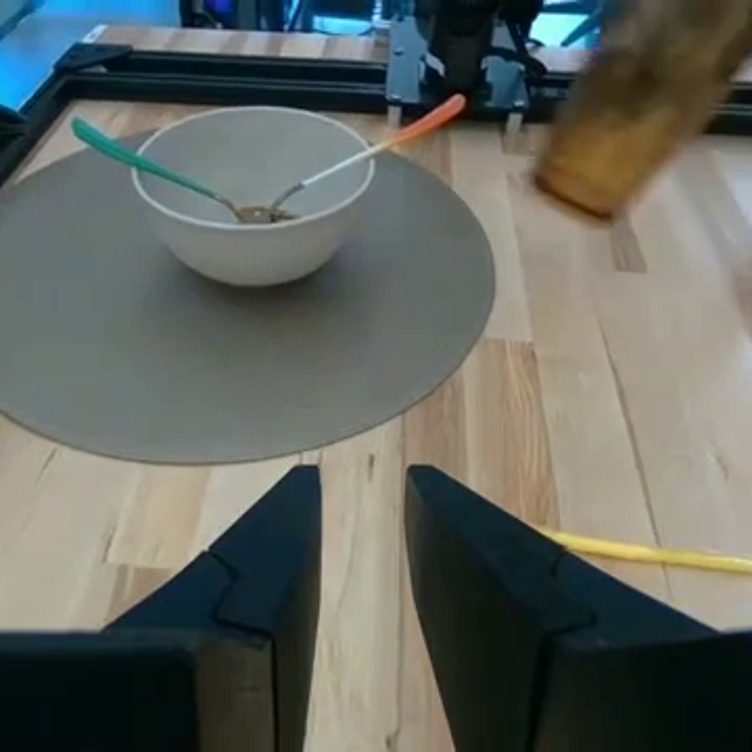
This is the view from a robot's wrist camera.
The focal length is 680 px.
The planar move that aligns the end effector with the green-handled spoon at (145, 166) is 111 mm left and 39 mm up.
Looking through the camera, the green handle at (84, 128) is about 417 mm away.
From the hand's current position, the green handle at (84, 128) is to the left.
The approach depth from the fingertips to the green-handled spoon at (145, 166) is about 345 mm.
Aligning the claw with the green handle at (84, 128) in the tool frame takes 148 mm left and 61 mm up.
